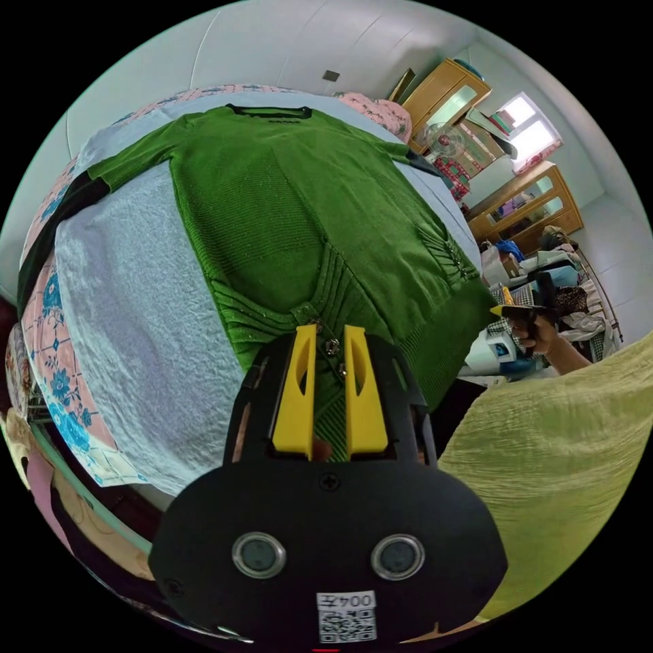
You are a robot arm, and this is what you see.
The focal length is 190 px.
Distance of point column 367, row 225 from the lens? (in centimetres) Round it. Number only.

24

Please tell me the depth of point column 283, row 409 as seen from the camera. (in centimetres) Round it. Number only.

7

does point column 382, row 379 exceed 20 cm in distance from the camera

No.

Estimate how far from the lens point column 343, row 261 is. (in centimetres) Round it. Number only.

20

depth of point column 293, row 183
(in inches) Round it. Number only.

8

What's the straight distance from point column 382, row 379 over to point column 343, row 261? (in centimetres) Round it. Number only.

15

